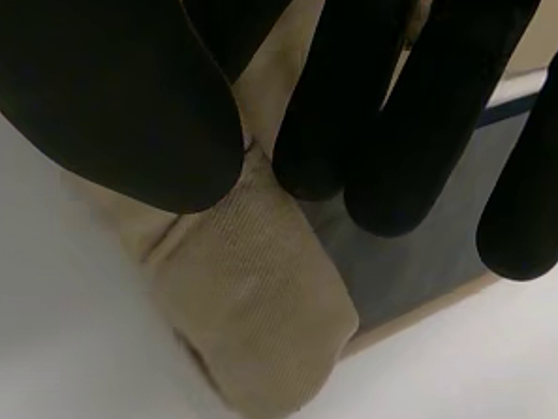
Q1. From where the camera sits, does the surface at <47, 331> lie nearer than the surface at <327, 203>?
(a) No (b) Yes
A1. (b) Yes

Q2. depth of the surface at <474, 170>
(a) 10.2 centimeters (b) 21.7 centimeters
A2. (b) 21.7 centimeters

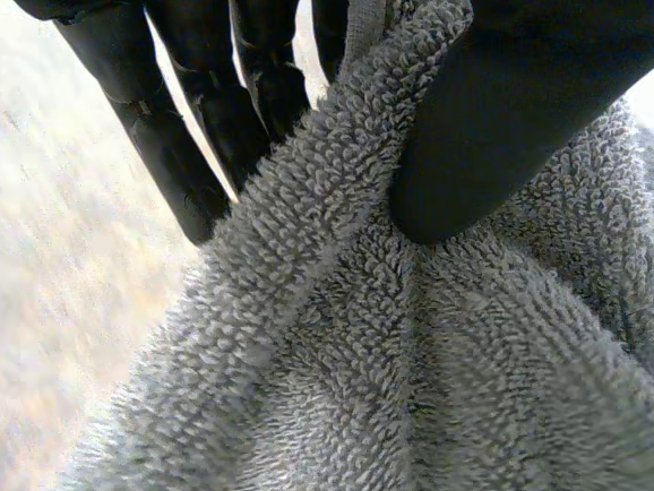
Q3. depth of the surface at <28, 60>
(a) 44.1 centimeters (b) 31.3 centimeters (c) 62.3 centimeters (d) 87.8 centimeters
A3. (a) 44.1 centimeters

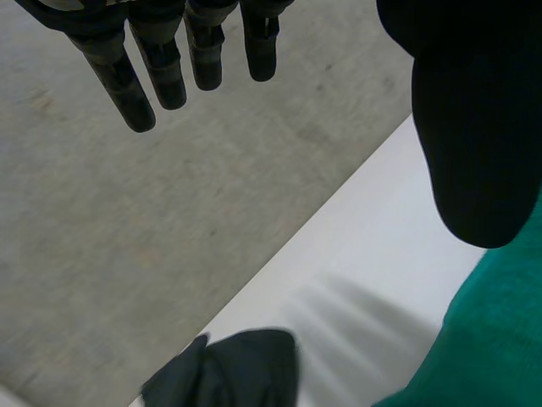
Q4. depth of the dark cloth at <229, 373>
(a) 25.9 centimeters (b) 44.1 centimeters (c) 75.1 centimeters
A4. (a) 25.9 centimeters

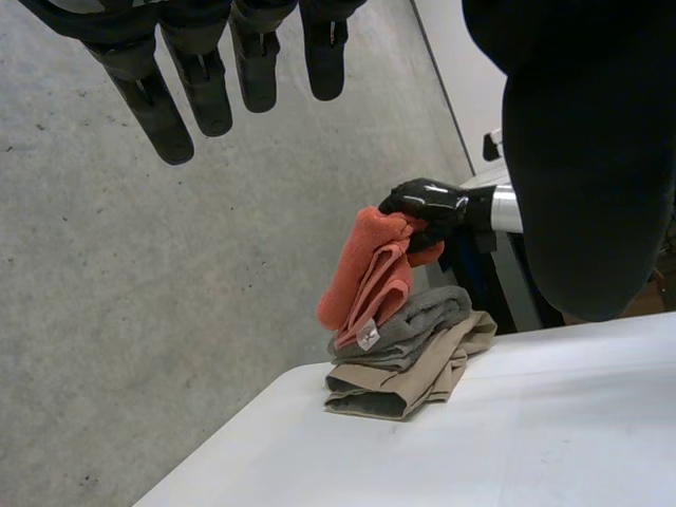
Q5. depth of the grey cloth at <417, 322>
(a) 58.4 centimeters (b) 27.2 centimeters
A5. (a) 58.4 centimeters

